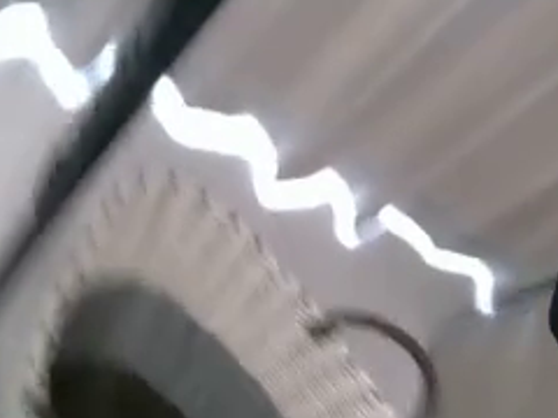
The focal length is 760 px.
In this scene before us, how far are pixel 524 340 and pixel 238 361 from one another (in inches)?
28.53

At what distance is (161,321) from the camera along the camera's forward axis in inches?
32.91

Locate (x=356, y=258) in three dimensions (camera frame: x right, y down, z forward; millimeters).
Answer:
(149, 100, 1505)

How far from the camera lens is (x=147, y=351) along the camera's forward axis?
2.856 ft

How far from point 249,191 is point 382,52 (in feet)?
1.15

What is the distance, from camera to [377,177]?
145.4 centimetres

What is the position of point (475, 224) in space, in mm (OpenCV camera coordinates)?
(385, 33, 1543)

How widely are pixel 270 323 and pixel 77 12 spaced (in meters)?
0.69

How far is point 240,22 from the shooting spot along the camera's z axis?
4.077 feet

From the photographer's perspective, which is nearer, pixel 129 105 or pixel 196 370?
pixel 129 105

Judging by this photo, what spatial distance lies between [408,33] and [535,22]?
18.4 cm

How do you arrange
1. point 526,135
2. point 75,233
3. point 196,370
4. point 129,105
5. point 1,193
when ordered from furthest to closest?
point 526,135 > point 1,193 > point 196,370 > point 75,233 > point 129,105

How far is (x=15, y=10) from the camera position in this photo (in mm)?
1202

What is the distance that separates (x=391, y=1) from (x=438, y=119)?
0.766ft

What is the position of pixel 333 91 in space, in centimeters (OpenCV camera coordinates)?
(8.9, -19.8, 133.5)

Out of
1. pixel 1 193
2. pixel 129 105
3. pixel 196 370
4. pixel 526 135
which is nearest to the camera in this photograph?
pixel 129 105

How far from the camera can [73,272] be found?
0.60 m

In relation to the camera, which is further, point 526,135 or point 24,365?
point 526,135

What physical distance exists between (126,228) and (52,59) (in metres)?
0.65

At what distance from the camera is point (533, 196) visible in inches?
57.70

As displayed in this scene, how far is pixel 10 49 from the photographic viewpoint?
124.0 cm

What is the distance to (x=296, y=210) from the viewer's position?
58.25 inches

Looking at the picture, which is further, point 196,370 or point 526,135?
point 526,135
